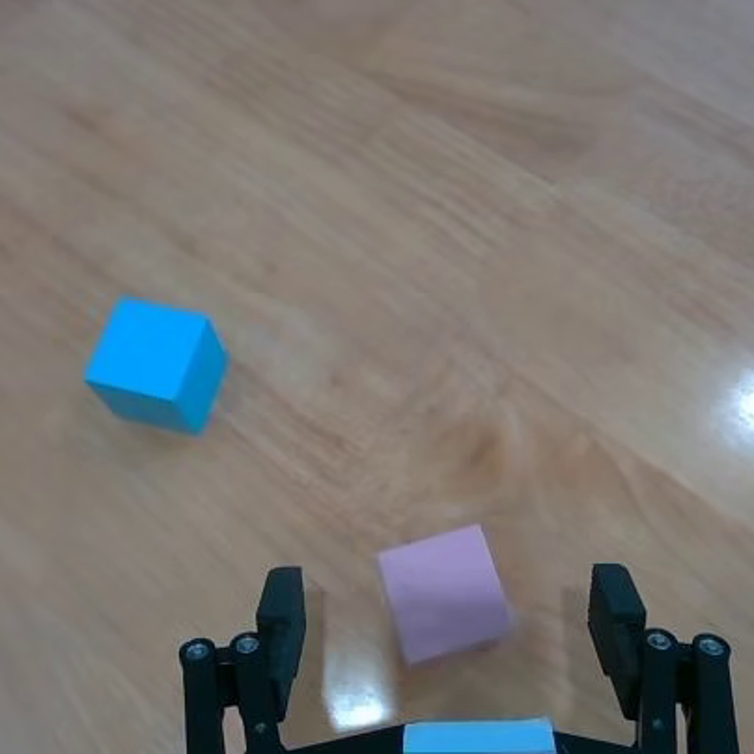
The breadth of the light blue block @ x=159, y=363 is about 1.6 inches.
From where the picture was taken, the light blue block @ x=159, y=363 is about 8.7 inches away.
